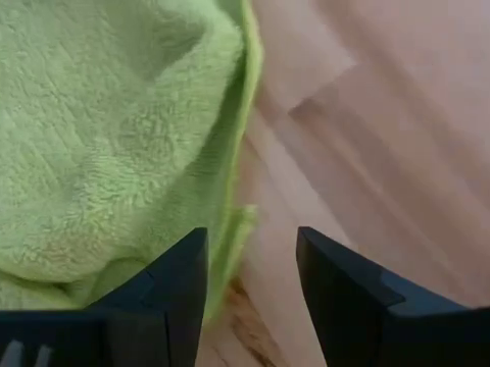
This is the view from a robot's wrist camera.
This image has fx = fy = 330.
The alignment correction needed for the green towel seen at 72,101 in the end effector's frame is 86 mm left and 37 mm up.
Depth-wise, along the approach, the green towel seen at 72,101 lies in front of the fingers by 72 mm.
